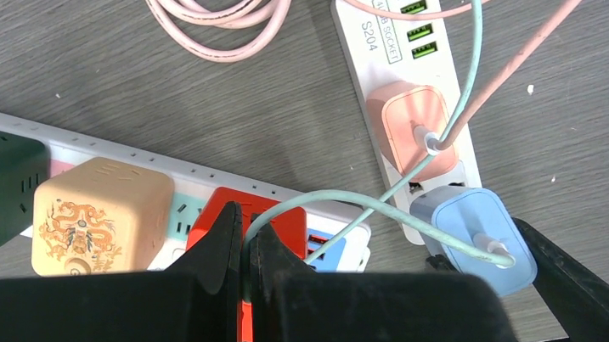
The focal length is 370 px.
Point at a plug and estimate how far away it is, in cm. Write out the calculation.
Pixel: (474, 233)
Edge pixels: (441, 186), (506, 294)
Apparent span = sqrt((506 - 441)^2 + (294 - 186)^2) = 126 px
Actual span ≈ 4.7 cm
Depth = focal length * actual span / apparent span = 370 * 4.7 / 126 = 13.8 cm
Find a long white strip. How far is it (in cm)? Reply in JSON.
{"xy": [109, 151], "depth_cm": 24.1}
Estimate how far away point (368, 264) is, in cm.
26.9
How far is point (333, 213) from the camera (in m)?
0.23
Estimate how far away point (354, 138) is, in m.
0.24
